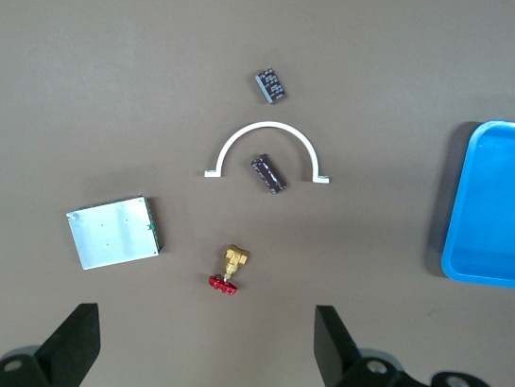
Hit the metal plate near (111,234) from its right side, as seen in the image: would it move toward the picture's middle?
1: no 2: yes
Answer: 1
If the robot kept only the left half of the image, would the metal plate near (111,234) still be visible?
1: no 2: yes
Answer: 2
